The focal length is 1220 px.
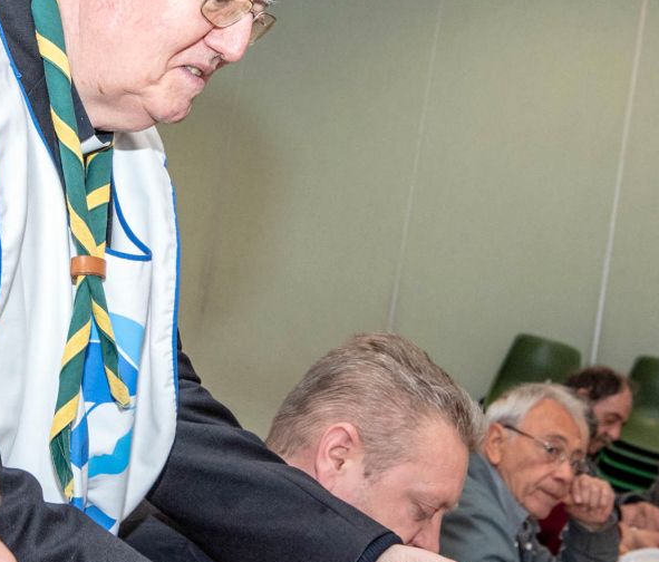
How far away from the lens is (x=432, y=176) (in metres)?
6.30

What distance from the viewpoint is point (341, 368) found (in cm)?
194

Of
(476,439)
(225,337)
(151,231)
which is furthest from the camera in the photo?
(225,337)

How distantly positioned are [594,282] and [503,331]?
51 cm

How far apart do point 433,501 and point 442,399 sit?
16cm

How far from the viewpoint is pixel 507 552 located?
2.52 metres

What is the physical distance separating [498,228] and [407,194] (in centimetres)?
49

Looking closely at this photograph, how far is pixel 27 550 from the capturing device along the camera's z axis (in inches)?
39.5

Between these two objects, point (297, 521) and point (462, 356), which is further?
point (462, 356)

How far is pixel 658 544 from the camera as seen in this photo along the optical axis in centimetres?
392

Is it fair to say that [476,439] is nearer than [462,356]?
Yes

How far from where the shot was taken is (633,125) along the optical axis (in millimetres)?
6275

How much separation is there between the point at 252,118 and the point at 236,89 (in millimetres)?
164

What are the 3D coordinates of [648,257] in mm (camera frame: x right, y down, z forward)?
(1582, -115, 6206)

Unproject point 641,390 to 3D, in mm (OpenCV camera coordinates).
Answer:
(1507, 535, 5989)

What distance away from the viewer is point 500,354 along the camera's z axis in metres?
6.21

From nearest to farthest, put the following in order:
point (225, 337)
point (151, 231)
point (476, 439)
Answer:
point (151, 231) < point (476, 439) < point (225, 337)

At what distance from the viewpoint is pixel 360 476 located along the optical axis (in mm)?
1821

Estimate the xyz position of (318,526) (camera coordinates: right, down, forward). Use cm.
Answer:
(-1, 30, 149)

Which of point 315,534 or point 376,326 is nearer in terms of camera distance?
point 315,534

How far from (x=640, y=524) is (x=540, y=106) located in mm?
2703

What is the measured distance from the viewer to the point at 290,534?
1.48m

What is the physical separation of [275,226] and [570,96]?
162 cm
